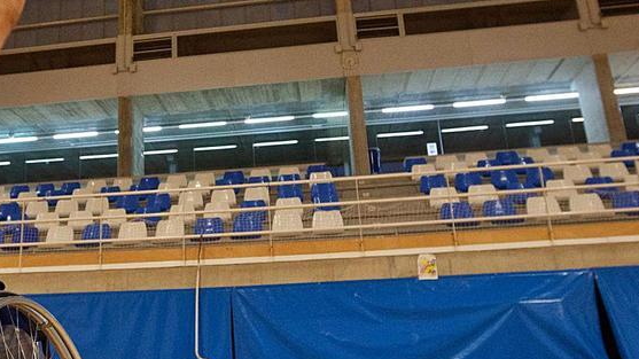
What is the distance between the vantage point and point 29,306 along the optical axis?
1.61 metres

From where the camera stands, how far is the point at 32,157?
15293mm

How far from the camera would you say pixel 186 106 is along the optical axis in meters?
14.3

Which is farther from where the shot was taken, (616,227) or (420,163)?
(420,163)

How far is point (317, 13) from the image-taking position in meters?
13.8

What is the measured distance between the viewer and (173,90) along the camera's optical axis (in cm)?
1307

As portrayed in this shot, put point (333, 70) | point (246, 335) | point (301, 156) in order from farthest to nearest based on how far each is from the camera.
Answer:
point (301, 156)
point (333, 70)
point (246, 335)

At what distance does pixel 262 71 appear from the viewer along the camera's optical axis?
13181 millimetres

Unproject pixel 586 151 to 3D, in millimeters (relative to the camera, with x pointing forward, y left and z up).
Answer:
(12975, -4585, 535)

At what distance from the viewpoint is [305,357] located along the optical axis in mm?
7184

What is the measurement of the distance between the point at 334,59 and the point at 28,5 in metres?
6.74

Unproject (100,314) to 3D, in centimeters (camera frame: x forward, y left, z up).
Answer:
(729, 246, -152)

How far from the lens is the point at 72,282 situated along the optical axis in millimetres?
7589

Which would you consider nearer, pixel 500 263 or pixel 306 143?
pixel 500 263

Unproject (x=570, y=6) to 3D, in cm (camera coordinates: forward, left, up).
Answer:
(1382, -470, 337)

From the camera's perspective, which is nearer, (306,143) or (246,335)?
(246,335)

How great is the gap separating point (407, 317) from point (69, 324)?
3656mm

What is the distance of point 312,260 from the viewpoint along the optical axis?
784cm

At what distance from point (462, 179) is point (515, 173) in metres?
2.07

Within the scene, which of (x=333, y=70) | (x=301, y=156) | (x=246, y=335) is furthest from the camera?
(x=301, y=156)

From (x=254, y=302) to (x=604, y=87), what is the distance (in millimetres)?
8919

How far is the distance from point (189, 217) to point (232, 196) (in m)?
1.23

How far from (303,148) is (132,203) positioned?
206 inches
